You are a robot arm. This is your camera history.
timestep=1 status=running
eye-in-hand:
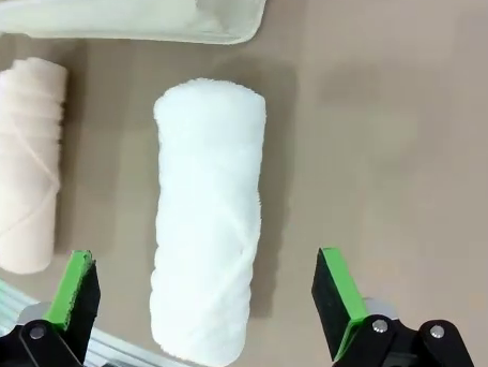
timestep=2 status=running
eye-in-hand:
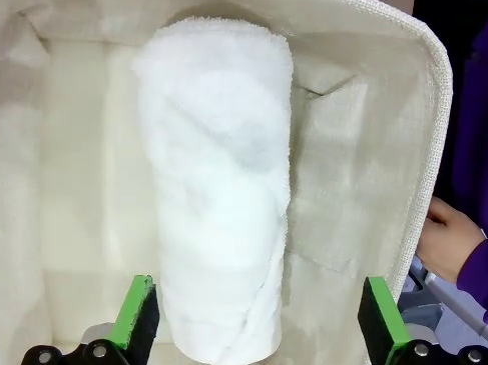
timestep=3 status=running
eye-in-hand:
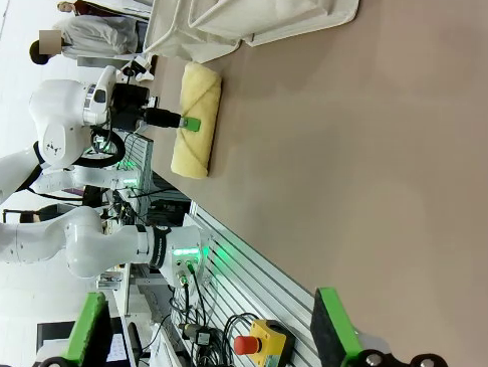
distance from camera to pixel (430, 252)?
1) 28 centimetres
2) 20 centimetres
1) 28 centimetres
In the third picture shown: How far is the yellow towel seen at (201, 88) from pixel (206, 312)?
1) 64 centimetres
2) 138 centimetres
1) 64 centimetres
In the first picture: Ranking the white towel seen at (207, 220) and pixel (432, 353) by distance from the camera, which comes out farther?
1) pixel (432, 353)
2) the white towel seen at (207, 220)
2) the white towel seen at (207, 220)
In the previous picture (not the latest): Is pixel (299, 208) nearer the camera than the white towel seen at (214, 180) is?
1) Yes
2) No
2) No
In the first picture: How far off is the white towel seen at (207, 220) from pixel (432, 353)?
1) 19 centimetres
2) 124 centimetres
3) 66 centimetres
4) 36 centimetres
1) 19 centimetres
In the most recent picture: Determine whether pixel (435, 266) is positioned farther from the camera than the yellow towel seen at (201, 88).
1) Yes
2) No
2) No
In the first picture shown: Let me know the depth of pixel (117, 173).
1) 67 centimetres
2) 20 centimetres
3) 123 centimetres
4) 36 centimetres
4) 36 centimetres
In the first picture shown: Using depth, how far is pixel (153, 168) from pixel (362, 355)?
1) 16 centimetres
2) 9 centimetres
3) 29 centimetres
3) 29 centimetres
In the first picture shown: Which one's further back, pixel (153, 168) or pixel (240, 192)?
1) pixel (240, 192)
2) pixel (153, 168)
2) pixel (153, 168)
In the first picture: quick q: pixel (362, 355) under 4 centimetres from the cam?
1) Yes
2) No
2) No
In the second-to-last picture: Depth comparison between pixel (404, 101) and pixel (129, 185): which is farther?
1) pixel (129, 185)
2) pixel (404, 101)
1) pixel (129, 185)
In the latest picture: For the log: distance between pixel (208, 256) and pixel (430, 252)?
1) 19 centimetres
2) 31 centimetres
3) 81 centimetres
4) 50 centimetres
3) 81 centimetres
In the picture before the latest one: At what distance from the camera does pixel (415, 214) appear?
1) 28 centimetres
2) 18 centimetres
2) 18 centimetres
